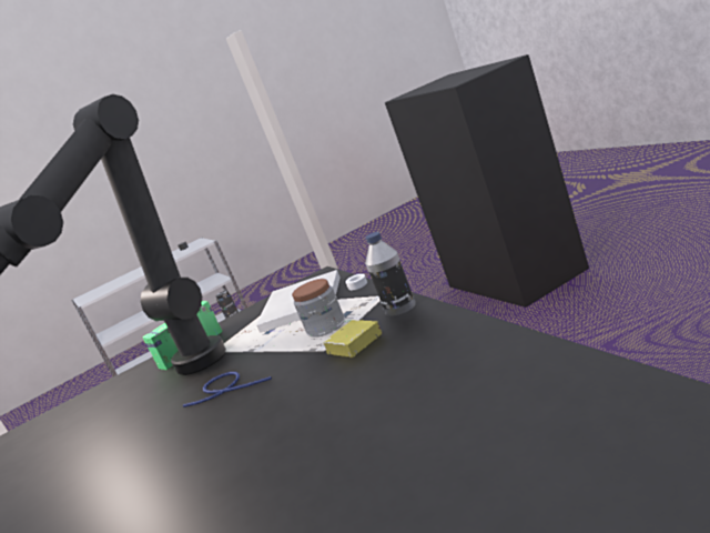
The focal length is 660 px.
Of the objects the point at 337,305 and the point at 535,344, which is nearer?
the point at 535,344

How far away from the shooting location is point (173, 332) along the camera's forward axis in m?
1.460

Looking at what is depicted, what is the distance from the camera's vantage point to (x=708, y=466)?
0.679 metres

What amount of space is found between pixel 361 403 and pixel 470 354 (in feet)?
0.643

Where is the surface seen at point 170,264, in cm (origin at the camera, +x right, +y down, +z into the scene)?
(-40.0, -0.4, 143.4)

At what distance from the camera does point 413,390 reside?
1.044m

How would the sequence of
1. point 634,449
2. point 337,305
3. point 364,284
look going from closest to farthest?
point 634,449 < point 337,305 < point 364,284

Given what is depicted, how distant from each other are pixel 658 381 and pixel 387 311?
0.611 meters

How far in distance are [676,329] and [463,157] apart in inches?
40.80

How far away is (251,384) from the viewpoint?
128.9 cm

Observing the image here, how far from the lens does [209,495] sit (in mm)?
978

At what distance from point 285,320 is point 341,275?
257 millimetres

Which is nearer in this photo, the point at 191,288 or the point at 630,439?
the point at 630,439

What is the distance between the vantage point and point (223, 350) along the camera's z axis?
58.95 inches

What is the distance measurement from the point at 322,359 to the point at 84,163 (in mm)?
599

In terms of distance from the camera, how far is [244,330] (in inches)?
63.20

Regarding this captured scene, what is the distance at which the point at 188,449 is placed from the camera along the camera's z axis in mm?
1142

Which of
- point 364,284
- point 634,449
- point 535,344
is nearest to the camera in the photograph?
point 634,449

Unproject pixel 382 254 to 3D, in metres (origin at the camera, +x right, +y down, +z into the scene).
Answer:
(0.054, -0.023, 1.317)

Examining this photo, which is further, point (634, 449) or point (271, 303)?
point (271, 303)

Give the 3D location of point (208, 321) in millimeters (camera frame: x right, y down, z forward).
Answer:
(-363, 136, 1636)

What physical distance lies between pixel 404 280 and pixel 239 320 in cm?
54.7

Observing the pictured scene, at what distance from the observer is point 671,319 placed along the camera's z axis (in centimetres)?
233.2
